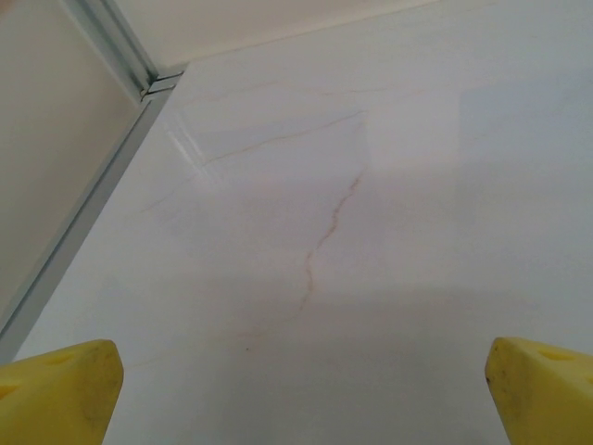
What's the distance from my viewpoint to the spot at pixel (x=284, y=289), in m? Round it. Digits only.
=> 0.20
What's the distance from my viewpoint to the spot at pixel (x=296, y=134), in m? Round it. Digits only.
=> 0.28
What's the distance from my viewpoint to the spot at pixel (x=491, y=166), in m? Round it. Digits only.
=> 0.21
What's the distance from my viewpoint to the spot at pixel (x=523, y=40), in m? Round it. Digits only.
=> 0.27
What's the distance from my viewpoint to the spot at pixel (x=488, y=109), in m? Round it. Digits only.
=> 0.24
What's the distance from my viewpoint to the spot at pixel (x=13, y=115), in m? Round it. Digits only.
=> 0.34
